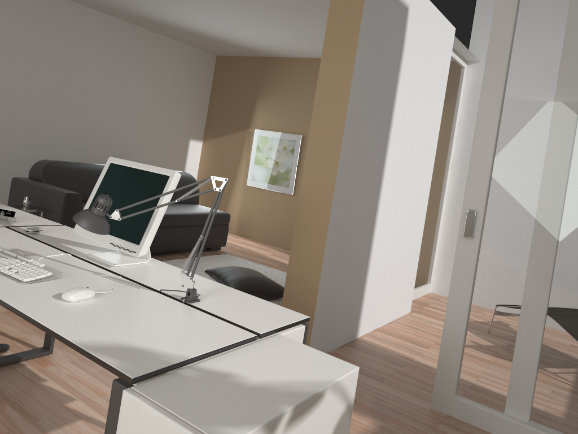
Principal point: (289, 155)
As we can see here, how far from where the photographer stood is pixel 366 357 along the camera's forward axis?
3.35 metres

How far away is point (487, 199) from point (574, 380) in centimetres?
96

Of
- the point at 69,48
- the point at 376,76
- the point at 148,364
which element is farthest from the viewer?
the point at 69,48

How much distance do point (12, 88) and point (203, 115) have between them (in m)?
2.89

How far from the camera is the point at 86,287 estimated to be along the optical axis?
1646mm

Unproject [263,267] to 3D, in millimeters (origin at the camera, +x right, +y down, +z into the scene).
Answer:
(-271, 1202, 5360)

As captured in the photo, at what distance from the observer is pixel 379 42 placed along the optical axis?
3.37m

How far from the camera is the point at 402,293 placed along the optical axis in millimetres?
4404

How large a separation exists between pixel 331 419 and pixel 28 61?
5.30 m

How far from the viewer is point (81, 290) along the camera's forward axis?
161 centimetres

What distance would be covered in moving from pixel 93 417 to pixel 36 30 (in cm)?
454

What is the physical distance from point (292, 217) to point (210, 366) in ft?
17.7

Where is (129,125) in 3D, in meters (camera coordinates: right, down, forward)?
(-2.12, -0.39, 6.60)

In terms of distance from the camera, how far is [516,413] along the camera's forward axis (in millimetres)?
2557

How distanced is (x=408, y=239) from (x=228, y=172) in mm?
3653

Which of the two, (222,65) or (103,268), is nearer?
(103,268)

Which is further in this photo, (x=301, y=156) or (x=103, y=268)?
(x=301, y=156)

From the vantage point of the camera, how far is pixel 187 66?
7299mm

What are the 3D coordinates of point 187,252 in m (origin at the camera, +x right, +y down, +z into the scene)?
(-1.15, 1.10, 5.61)

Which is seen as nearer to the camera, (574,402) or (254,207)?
(574,402)

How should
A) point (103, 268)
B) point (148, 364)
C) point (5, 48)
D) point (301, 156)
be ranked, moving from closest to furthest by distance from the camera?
point (148, 364) → point (103, 268) → point (5, 48) → point (301, 156)

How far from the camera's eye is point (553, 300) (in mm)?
2511

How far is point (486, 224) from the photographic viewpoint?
272cm
